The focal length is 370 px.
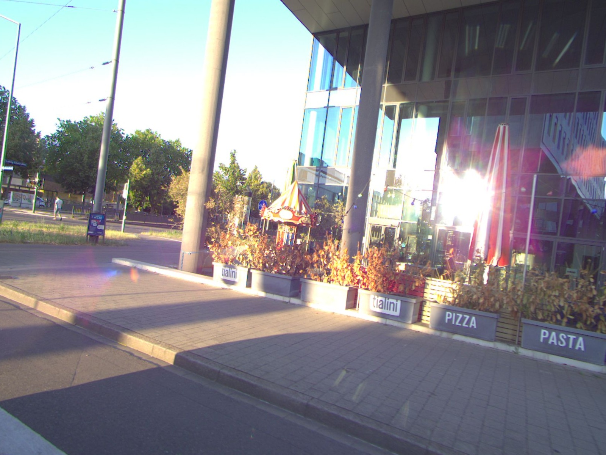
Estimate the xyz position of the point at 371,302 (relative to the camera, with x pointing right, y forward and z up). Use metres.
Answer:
(1.21, 6.52, -1.26)

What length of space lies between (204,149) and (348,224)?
4.36m

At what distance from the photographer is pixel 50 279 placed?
23.4 ft

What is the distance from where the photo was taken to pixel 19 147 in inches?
1863

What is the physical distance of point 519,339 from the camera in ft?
18.2

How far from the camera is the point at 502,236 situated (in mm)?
8927

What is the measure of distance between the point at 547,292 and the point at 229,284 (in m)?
5.97

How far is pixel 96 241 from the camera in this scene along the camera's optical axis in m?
15.5

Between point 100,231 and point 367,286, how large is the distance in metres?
12.7

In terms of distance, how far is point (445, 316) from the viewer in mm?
5832

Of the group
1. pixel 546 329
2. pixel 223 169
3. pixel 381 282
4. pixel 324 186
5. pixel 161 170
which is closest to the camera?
pixel 546 329

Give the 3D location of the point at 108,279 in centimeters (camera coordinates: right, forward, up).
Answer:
(-403, 778, -105)

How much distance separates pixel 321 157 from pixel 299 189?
23.3 ft

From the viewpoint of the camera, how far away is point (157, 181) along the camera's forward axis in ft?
214

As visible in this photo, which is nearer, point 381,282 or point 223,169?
point 381,282

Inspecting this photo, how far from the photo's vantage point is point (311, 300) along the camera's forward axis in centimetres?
711

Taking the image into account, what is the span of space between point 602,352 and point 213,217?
8701 millimetres

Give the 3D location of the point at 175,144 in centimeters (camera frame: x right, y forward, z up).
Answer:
(-2548, 7552, 1587)

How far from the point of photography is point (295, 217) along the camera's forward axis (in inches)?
388

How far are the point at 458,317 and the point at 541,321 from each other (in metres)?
1.16

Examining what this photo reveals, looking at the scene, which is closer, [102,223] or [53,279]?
[53,279]

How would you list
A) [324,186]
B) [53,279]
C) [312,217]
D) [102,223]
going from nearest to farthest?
[53,279] → [312,217] → [102,223] → [324,186]

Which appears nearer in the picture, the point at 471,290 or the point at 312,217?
the point at 471,290
